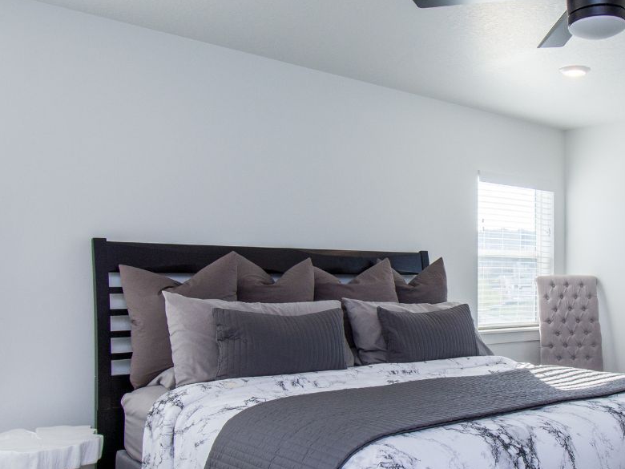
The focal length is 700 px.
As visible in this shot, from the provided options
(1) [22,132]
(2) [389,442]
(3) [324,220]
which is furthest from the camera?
(3) [324,220]

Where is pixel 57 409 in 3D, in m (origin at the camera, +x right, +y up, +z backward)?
(-1.13, -0.81, -3.49)

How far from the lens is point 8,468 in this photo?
9.36 feet

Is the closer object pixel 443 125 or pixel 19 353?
pixel 19 353

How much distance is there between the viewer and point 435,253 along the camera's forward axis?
4813 mm

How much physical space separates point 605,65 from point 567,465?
8.60ft

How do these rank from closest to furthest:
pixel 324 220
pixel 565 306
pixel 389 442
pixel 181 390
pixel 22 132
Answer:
pixel 389 442 → pixel 181 390 → pixel 22 132 → pixel 324 220 → pixel 565 306

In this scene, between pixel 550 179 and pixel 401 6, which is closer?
pixel 401 6

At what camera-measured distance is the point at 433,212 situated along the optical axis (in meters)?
4.81

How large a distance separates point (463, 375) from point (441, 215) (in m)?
1.92

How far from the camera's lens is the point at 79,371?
3540mm

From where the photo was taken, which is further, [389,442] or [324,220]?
[324,220]

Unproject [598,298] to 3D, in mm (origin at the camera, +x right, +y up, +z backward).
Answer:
(2263, -504, -5218)

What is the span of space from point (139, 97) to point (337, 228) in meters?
1.32

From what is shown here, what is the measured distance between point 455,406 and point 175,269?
1.83 m

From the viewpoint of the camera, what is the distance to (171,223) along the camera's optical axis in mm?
3825

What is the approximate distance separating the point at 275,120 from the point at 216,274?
106 centimetres

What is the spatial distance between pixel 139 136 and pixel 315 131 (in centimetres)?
103

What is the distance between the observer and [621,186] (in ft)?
16.8

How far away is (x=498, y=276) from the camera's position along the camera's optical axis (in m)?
5.15

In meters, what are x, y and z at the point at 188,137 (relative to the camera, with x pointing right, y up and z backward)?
(-0.61, 0.49, -3.90)

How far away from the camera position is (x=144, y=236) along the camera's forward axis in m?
3.75

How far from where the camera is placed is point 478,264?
5.02 metres
